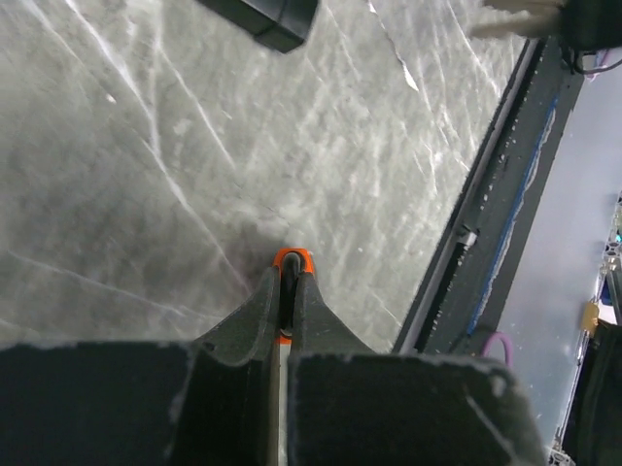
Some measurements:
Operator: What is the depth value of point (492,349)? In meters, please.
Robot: About 0.406 meters
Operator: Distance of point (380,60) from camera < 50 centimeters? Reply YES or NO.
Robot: YES
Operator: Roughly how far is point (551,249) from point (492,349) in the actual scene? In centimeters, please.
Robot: About 19.4 centimeters
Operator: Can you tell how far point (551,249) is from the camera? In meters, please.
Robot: About 0.507 meters
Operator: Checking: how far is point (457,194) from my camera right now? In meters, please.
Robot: About 0.331 meters
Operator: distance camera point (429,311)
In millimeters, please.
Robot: About 333 millimeters
